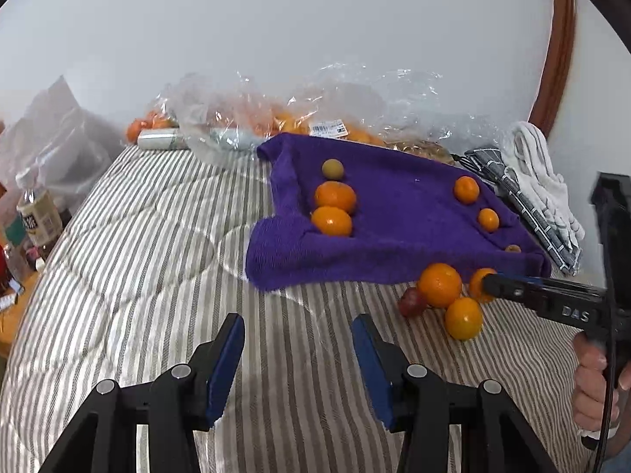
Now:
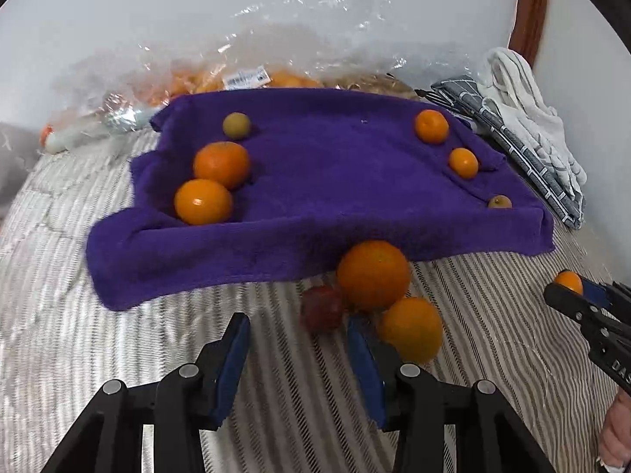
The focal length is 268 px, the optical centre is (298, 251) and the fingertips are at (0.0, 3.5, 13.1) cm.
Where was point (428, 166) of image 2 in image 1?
[464, 220]
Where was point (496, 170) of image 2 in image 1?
[512, 226]
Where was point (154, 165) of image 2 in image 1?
[296, 188]
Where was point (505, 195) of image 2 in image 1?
[517, 244]
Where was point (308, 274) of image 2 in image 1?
[399, 281]
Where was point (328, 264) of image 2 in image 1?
[412, 276]
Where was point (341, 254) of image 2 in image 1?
[423, 269]
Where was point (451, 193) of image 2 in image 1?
[480, 241]
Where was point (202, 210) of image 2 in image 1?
[333, 227]
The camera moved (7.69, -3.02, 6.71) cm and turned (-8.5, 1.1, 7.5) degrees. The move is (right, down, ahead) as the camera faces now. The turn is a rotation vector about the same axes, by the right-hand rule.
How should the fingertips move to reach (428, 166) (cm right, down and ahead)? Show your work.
Same point in image 1: (464, 220)
Lens distortion: too large to triangulate
Depth by eye ≈ 23.5 cm
Right of the camera ≈ 13.0 cm
Down from the camera ≈ -8.4 cm
From the fingertips = (right, down, depth) − fingertips = (13.0, -8.4, 23.5) − (0.0, 3.5, 13.1) = (13.0, -11.9, 10.4) cm
Between the fingers? no
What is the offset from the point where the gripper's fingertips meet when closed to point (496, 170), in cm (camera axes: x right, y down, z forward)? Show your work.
Same point in image 1: (512, 226)
Lens distortion: too large to triangulate
Depth by eye ≈ 21.9 cm
Right of the camera ≈ 21.2 cm
Down from the camera ≈ -8.7 cm
From the fingertips = (right, down, depth) − fingertips = (21.2, -8.7, 21.9) − (0.0, 3.5, 13.1) = (21.2, -12.2, 8.8) cm
Between the fingers? no
